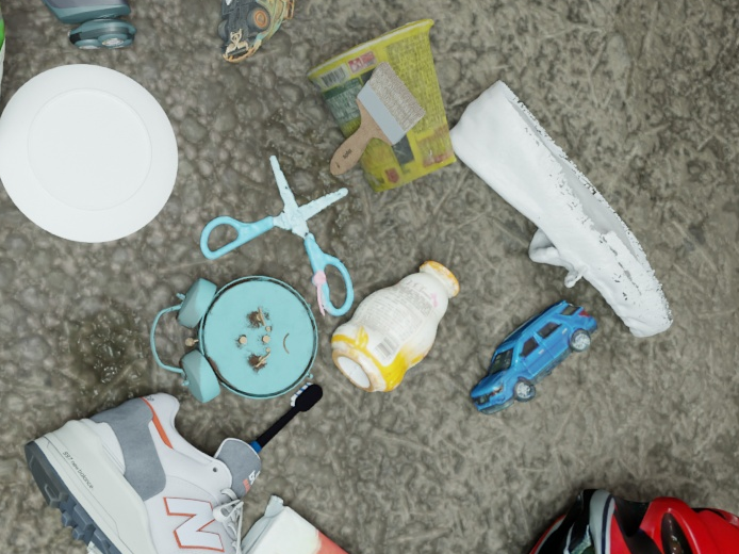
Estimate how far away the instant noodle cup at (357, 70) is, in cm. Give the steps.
Opposite edges: (367, 40), (425, 175)
Real size across the view ≈ 11.3 cm
Size in the image = √((425 - 367)² + (175 - 40)²) = 147 px
Focal length ≈ 980 px
Distance from the camera = focal length · real size / size in the image = 980 · 11.3 / 147 = 75.3 cm
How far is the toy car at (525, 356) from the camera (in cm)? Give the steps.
Opposite edges: (475, 406), (583, 308)
Real size across the view ≈ 11.7 cm
Size in the image = √((583 - 475)² + (406 - 308)²) = 146 px
Distance from the camera = focal length · real size / size in the image = 980 · 11.7 / 146 = 78.5 cm
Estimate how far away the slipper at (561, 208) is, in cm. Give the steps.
Opposite edges: (467, 107), (656, 334)
Real size across the view ≈ 24.0 cm
Size in the image = √((656 - 467)² + (334 - 107)²) = 295 px
Distance from the camera = focal length · real size / size in the image = 980 · 24.0 / 295 = 79.7 cm
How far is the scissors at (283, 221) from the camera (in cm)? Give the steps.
Opposite edges: (203, 228), (353, 301)
Real size across the view ≈ 13.0 cm
Size in the image = √((353 - 203)² + (301 - 228)²) = 167 px
Distance from the camera = focal length · real size / size in the image = 980 · 13.0 / 167 = 76.3 cm
